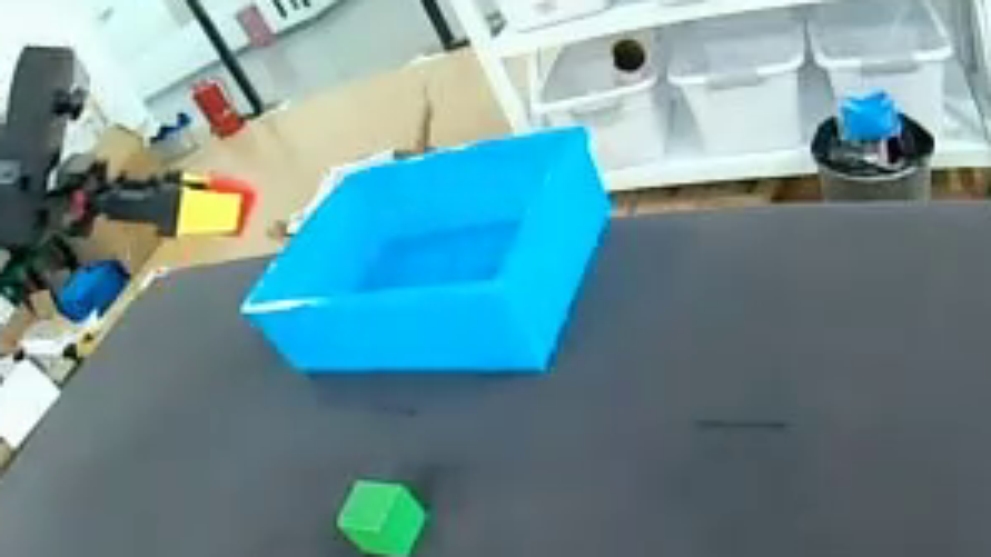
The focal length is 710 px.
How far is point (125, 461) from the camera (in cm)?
54.0
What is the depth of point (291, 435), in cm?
47.0
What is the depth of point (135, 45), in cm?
377.2
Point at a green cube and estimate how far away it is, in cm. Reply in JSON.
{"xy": [385, 518], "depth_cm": 34.8}
